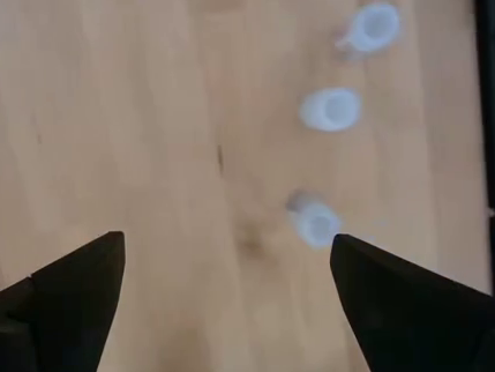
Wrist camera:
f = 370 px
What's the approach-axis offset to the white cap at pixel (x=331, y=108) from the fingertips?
About 18.2 cm
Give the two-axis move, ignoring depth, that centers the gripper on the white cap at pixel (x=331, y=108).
Right: 9.0 cm; up: 1.7 cm
